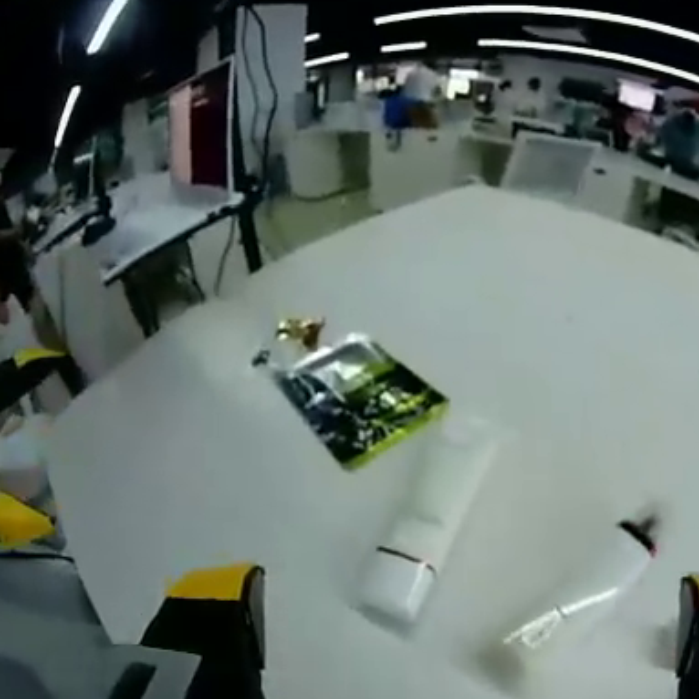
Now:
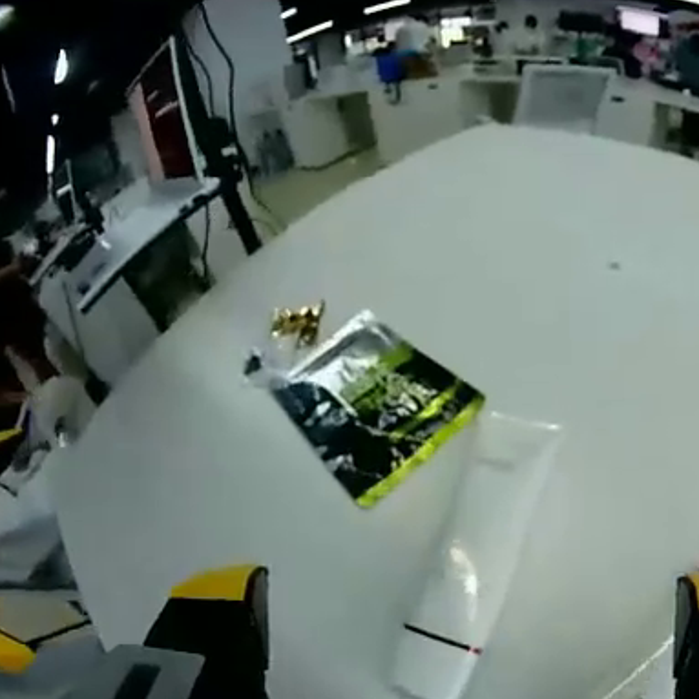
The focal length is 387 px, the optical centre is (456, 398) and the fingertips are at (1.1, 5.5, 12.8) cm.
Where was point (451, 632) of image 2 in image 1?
[416, 553]
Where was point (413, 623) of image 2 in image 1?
[385, 545]
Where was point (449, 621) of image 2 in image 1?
[414, 546]
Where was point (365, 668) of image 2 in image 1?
[339, 594]
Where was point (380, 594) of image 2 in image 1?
[355, 536]
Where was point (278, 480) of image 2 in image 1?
[274, 448]
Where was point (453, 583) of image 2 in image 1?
[417, 521]
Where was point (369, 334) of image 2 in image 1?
[361, 348]
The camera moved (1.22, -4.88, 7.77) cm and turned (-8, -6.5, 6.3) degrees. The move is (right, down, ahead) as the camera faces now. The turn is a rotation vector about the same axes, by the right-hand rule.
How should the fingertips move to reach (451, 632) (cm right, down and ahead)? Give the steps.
In image 1: (416, 553)
Lens distortion: too large to triangulate
Depth by eye: about 16.6 cm
Right of the camera: about -0.2 cm
Down from the camera: about 11.6 cm
From the fingertips = (right, down, depth) - fingertips = (-0.2, 11.6, 16.6) - (1.1, 5.5, 12.8) = (-1.3, 6.1, 3.8) cm
Between the fingers? no
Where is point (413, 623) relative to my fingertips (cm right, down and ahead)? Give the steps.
In image 1: (385, 545)
Lens distortion: too large to triangulate
Depth by eye: about 17.2 cm
Right of the camera: about -2.2 cm
Down from the camera: about 11.4 cm
From the fingertips = (right, down, depth) - fingertips = (-2.2, 11.4, 17.2) - (1.1, 5.5, 12.8) = (-3.3, 5.9, 4.4) cm
Between the fingers? no
